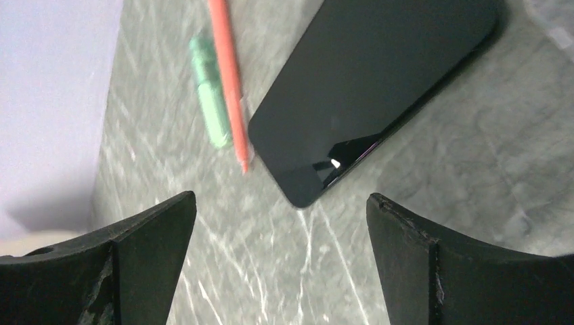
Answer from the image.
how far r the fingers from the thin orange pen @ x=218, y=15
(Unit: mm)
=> roughly 136 mm
